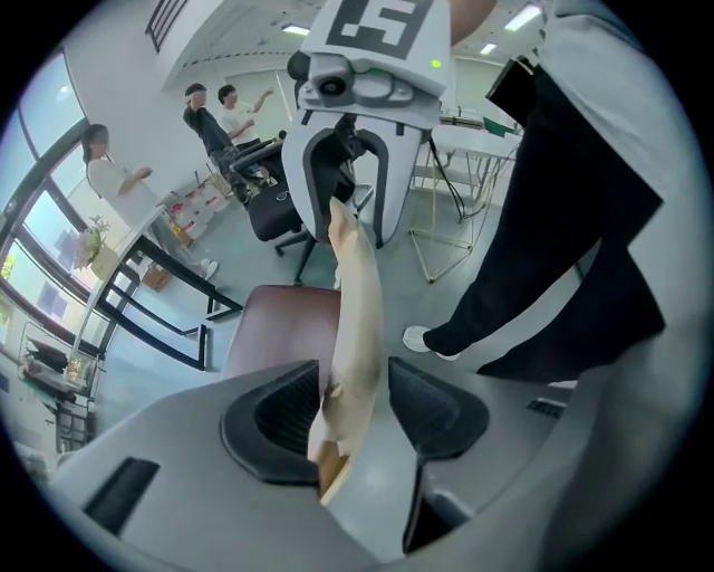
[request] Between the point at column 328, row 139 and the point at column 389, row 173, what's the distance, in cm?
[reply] 5.9
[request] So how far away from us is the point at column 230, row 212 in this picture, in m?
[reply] 2.006
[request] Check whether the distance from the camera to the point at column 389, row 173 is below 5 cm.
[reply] No.
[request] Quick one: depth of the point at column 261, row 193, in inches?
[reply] 34.8
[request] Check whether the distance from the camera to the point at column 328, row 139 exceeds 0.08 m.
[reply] Yes.
